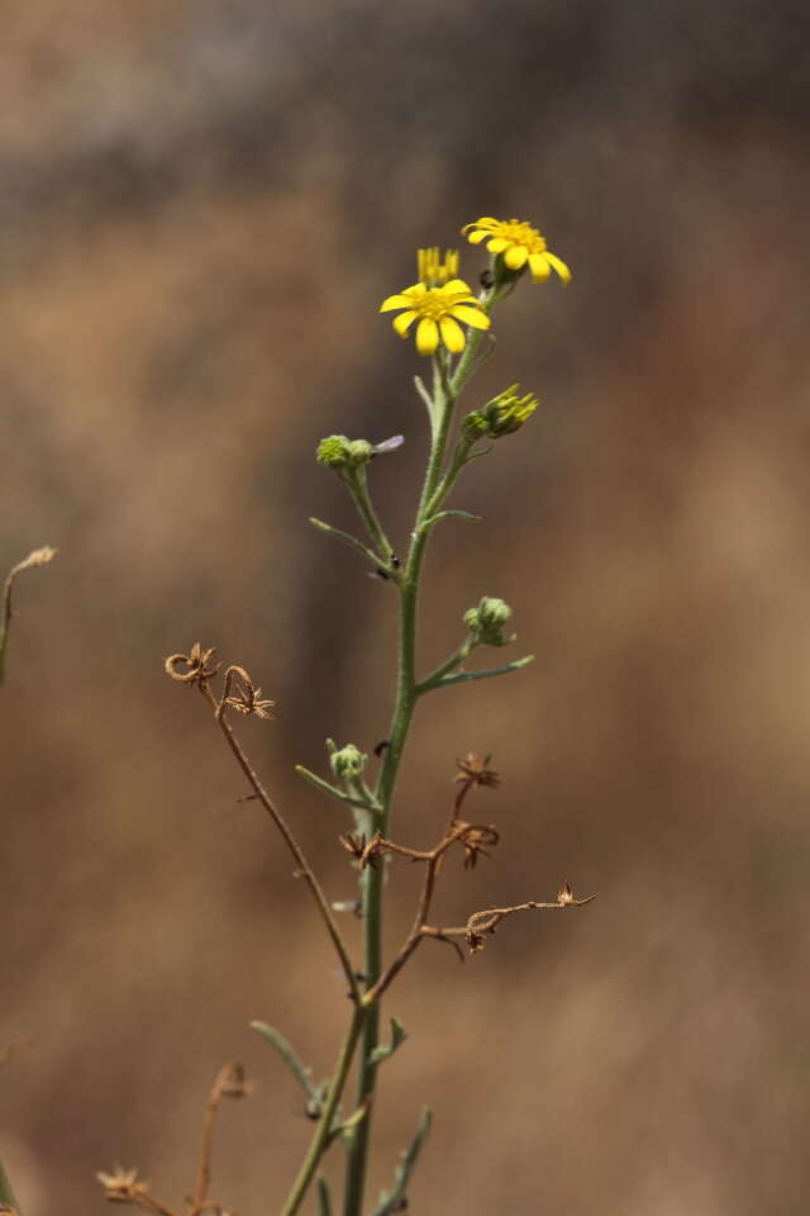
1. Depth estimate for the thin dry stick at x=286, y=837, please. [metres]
0.237 metres.
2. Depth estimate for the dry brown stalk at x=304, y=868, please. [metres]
0.236 metres.
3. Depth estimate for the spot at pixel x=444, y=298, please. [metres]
0.265 metres.
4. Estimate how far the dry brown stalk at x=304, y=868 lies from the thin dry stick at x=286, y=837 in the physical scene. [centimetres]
The distance is about 0.5 centimetres.
